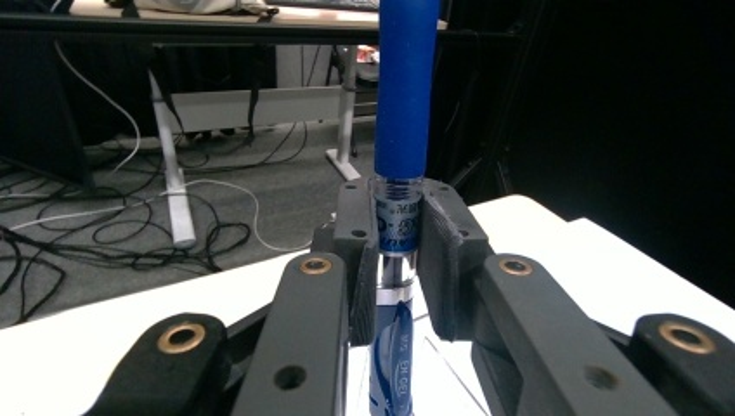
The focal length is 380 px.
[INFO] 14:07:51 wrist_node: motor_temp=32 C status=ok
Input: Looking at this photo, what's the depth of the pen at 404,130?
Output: 3.7 in
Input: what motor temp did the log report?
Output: The log reported a motor temp of 32 C.
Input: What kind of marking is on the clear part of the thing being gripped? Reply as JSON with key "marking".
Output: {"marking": "printed lettering"}
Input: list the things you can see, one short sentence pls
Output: I can see gripper fingers, a blue pen, a white tabletop, a desk with pale metal legs, loose cables and grey carpet.
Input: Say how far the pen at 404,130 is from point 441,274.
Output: 1.4 in
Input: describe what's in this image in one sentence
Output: A dark grey two-fingered gripper holds a blue pen upright over a white surface, with a desk and tangled cables on the carpet behind.
